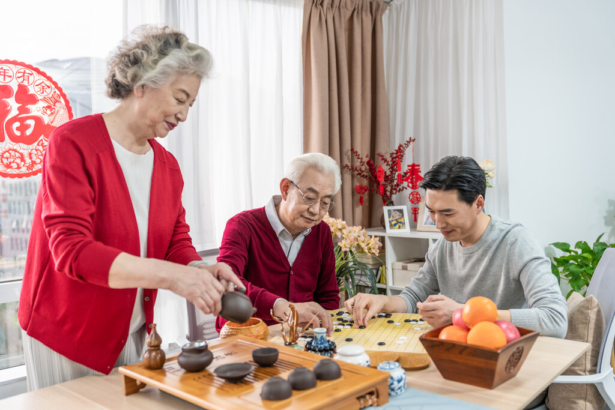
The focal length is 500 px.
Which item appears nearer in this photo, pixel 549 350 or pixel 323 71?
pixel 549 350

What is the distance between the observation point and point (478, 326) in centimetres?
119

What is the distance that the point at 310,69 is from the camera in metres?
3.47

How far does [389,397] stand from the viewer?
1173mm

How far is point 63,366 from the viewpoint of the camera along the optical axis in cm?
139

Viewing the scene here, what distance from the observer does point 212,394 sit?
1.06m

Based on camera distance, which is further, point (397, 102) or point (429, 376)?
point (397, 102)

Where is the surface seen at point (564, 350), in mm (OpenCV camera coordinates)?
(752, 426, 1478)

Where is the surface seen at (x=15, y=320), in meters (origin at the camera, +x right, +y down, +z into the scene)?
(-1.44, 0.57, 2.48)

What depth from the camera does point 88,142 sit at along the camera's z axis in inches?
52.6

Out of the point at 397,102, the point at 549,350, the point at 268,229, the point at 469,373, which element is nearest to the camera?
the point at 469,373

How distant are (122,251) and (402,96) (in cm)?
306

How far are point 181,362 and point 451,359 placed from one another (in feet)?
2.12

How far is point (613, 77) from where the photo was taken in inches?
160

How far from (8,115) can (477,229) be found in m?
2.13

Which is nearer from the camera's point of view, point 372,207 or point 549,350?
point 549,350

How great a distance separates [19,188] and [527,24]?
3239 millimetres

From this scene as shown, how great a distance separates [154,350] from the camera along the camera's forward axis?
1238 millimetres

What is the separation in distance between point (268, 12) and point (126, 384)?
8.83 feet

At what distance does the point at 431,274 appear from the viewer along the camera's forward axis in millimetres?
2129

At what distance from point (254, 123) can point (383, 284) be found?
1.42m

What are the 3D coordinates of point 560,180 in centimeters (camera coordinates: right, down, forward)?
(187, -18, 375)

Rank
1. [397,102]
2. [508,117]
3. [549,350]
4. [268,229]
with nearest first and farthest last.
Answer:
[549,350] → [268,229] → [508,117] → [397,102]
